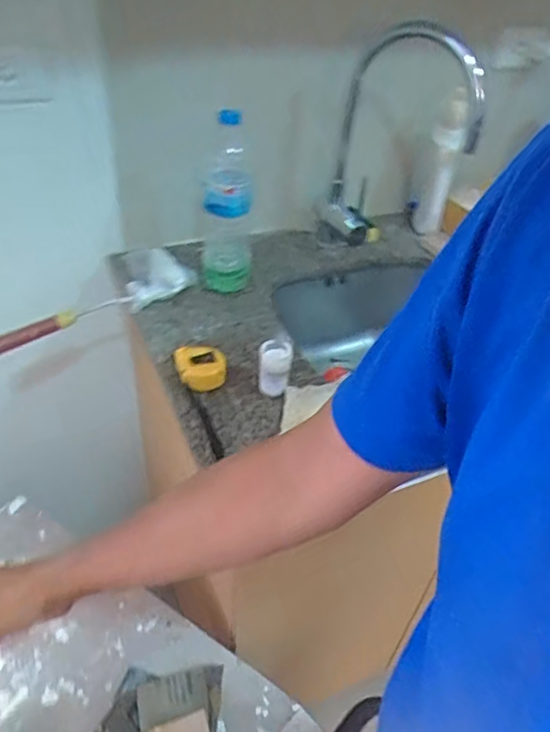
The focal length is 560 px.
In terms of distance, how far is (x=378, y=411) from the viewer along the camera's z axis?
0.343m

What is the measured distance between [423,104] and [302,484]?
3.026 ft

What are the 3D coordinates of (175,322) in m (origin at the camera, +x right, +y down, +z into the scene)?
(-0.148, -0.065, 0.837)

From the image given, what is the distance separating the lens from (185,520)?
0.456 meters

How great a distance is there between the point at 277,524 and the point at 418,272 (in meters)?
0.800

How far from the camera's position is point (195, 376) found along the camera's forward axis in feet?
2.372

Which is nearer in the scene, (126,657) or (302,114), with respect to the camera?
(126,657)

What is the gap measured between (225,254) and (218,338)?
0.157 meters

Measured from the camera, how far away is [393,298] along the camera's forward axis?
3.720 feet

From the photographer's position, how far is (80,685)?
2.404 feet

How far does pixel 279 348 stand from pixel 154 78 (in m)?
0.381

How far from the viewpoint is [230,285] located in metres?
0.906

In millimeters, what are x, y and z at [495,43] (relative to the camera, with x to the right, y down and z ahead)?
(396, -580, 1008)

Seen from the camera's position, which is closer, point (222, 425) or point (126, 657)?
point (222, 425)

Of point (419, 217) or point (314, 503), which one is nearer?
point (314, 503)

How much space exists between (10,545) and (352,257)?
29.40 inches

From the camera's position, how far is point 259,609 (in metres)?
0.809

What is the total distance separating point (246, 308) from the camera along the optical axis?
88.4 centimetres

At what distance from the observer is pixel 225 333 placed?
2.714ft

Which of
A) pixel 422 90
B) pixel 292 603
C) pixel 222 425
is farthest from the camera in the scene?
pixel 422 90

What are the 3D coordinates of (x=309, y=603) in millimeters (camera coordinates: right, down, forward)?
(54, 373, 878)

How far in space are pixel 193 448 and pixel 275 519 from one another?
0.252 m

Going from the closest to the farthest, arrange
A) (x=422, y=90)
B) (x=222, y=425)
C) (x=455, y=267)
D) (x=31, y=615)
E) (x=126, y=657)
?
(x=455, y=267), (x=31, y=615), (x=222, y=425), (x=126, y=657), (x=422, y=90)
